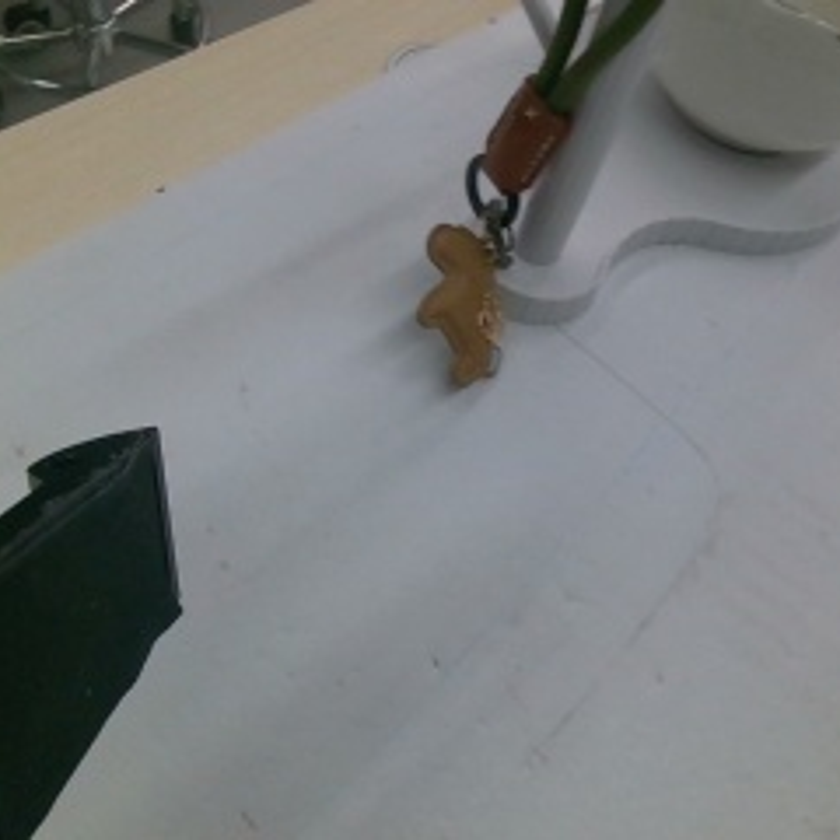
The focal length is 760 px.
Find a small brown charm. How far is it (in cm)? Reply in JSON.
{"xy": [460, 306], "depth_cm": 26.4}
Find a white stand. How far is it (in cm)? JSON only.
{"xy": [684, 190], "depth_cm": 33.4}
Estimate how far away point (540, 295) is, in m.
0.29
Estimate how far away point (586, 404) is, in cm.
28.5
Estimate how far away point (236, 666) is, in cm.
21.8
